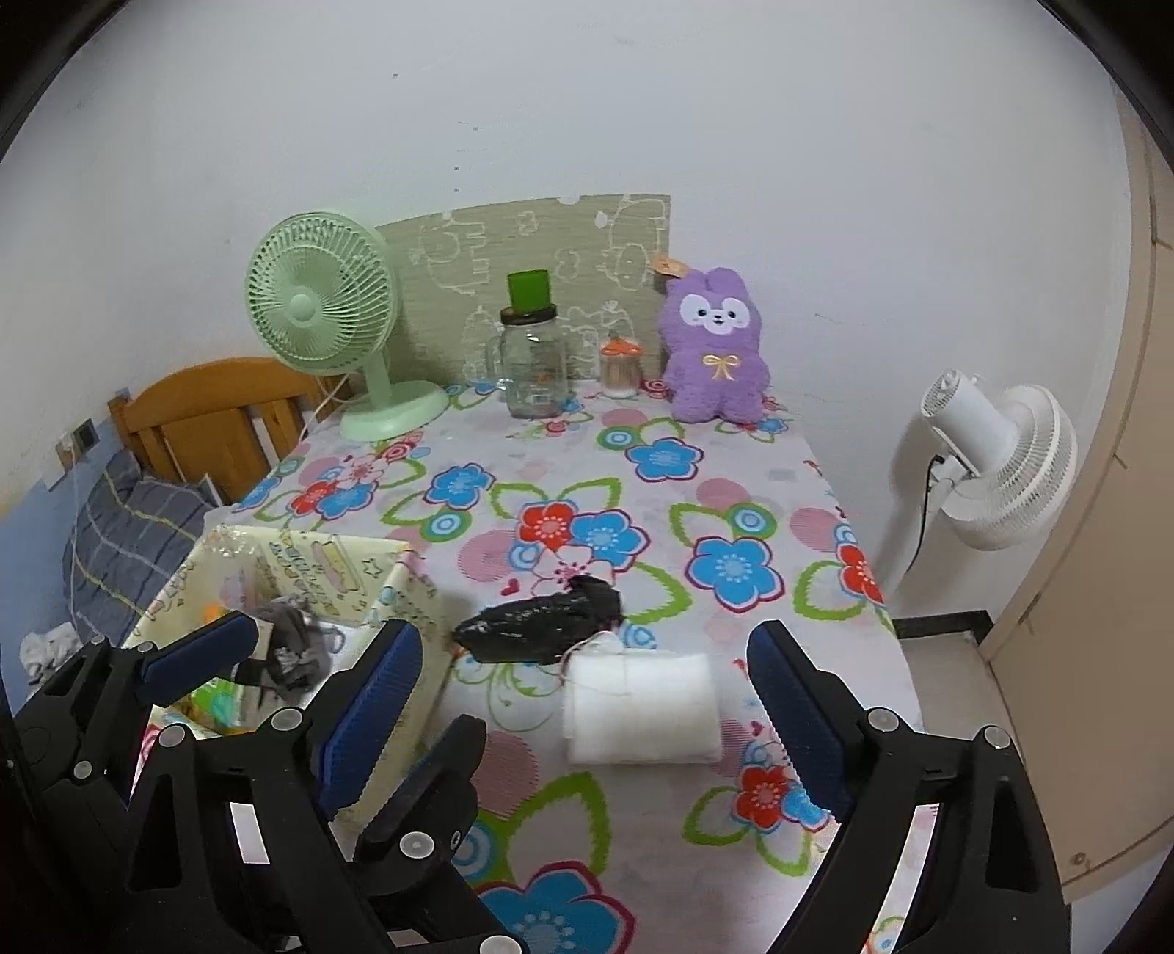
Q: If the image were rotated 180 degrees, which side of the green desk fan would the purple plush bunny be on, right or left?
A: left
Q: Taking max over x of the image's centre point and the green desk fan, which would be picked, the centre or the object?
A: the centre
